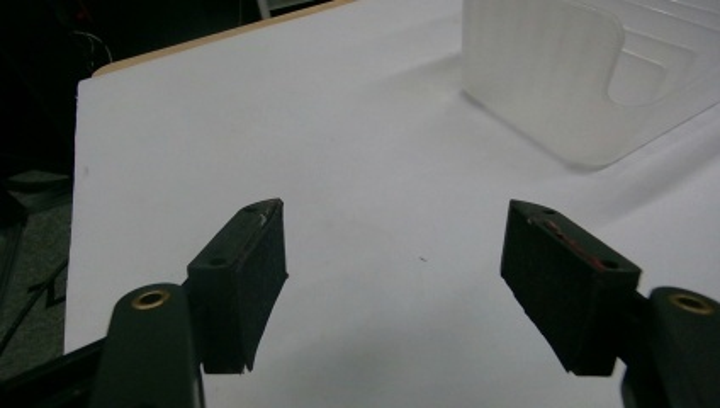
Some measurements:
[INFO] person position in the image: no person in this image
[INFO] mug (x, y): no mug visible
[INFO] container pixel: column 544, row 77
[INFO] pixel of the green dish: can't see any green dish
